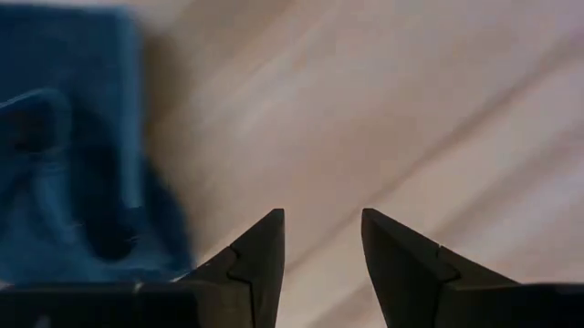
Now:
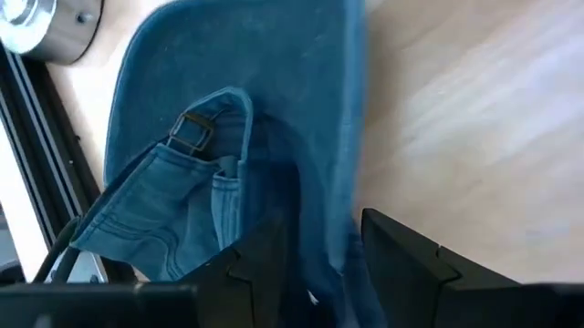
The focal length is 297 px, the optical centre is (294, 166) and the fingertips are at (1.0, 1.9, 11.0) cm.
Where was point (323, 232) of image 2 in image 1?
[119, 185]
